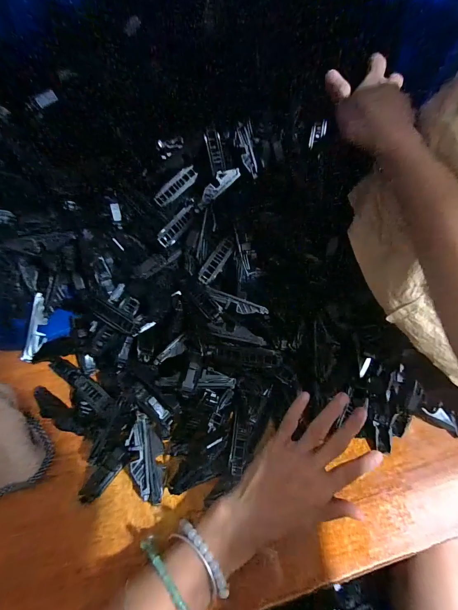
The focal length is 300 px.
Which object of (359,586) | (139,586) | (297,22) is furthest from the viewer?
(359,586)

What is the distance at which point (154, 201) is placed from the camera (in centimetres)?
38.8

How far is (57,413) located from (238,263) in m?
0.28

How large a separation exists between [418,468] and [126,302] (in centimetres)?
37.4

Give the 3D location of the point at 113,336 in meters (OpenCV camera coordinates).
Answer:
(-0.130, 0.036, 0.336)

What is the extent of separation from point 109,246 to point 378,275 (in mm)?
321

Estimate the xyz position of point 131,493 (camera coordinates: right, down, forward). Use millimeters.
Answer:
(-100, 194, 307)

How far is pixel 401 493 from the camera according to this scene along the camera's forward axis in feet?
1.04

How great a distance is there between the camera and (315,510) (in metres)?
0.28

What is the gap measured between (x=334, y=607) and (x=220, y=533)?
565mm

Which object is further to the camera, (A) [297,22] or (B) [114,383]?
(A) [297,22]

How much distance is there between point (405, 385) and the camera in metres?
0.34

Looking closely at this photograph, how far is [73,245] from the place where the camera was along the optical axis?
0.38 meters

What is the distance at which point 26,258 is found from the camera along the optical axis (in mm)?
371

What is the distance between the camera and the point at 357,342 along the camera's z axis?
341 mm

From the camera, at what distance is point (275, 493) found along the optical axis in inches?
11.05

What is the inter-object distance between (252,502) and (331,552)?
0.321 feet

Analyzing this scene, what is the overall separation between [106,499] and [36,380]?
0.541 ft

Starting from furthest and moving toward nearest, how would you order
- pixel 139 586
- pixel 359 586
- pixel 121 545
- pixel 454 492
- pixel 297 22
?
pixel 359 586 > pixel 297 22 > pixel 454 492 > pixel 121 545 > pixel 139 586

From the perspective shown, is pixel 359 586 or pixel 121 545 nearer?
pixel 121 545

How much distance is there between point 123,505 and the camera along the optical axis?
30.2cm

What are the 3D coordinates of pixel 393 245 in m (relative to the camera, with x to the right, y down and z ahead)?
(0.169, -0.062, 0.307)

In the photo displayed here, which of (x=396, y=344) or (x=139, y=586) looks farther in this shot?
(x=396, y=344)
